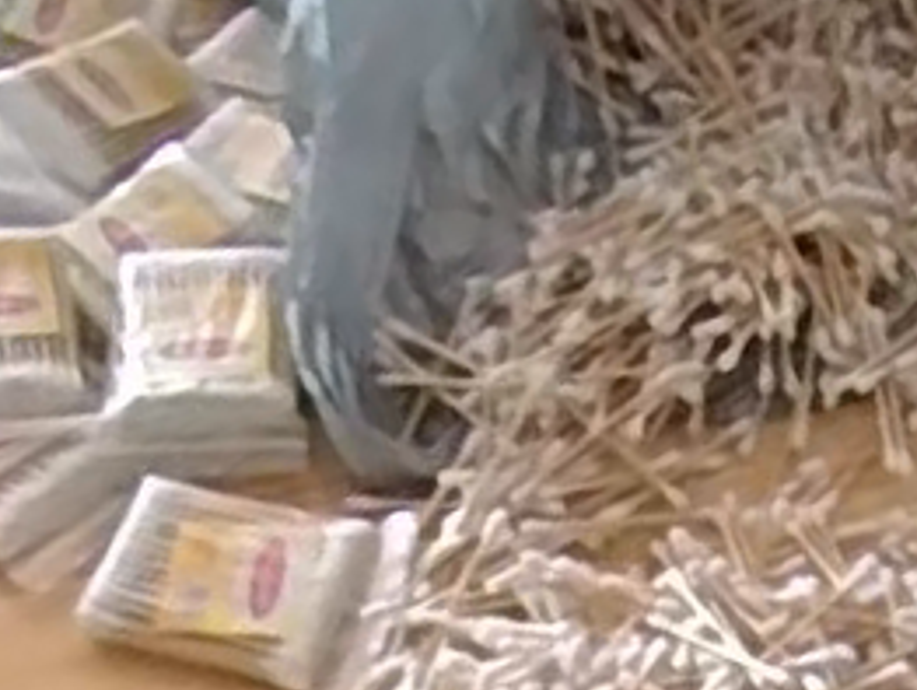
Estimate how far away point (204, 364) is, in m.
0.662
